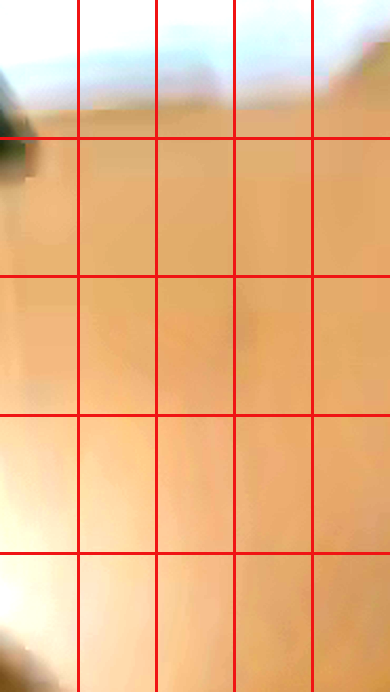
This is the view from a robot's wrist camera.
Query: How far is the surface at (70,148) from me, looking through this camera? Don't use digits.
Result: Thirty-nine centimetres.
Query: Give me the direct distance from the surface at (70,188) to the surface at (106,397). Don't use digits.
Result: Twelve centimetres.
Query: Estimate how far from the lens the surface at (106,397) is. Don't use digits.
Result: Thirty-nine centimetres.
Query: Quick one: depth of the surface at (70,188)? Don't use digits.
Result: Thirty-nine centimetres.
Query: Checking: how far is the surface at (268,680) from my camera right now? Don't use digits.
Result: Forty centimetres.
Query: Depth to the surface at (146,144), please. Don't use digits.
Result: Forty centimetres.
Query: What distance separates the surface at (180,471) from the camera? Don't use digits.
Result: Forty centimetres.
